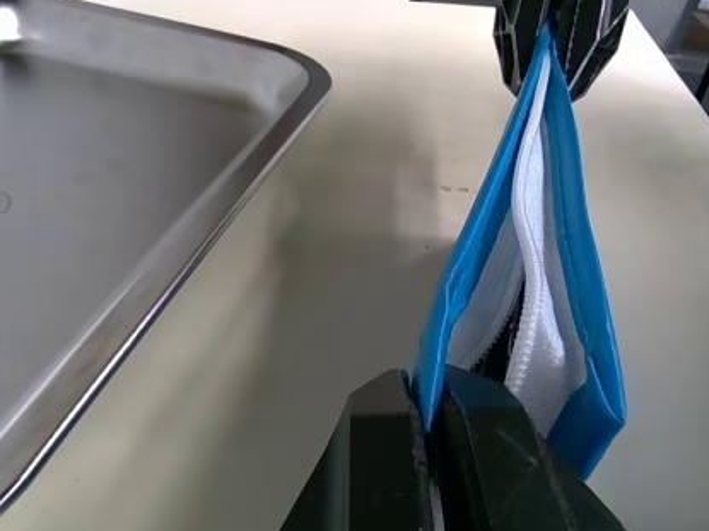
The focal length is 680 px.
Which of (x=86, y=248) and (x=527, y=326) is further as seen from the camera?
(x=86, y=248)

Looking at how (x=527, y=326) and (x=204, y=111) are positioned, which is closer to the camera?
(x=527, y=326)

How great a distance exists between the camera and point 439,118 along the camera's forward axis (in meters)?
0.360

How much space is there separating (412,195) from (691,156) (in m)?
0.170

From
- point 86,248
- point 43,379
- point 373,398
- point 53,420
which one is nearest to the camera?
point 373,398

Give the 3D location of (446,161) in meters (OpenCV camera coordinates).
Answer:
(0.044, -0.049, 0.321)

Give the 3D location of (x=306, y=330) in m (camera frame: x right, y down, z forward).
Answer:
(-0.015, 0.021, 0.214)

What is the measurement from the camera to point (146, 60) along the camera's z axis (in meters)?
0.357

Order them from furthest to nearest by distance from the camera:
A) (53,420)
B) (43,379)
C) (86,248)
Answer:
(86,248) → (43,379) → (53,420)

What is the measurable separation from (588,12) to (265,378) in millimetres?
143

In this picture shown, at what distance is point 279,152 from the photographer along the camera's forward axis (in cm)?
25.3

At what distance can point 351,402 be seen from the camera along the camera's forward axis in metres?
0.085

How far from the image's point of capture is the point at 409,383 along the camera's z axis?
94 mm

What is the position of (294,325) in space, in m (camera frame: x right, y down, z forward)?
(-0.019, 0.019, 0.215)

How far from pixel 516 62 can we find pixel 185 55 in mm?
205

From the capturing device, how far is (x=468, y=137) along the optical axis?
346mm

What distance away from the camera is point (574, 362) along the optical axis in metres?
0.107

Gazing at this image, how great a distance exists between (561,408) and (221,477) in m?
0.095

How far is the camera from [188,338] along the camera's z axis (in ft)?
0.676

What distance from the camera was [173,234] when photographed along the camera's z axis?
24.4cm

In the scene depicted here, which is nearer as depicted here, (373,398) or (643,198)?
(373,398)

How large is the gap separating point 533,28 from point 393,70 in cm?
21.4

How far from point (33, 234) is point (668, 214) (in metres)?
0.267
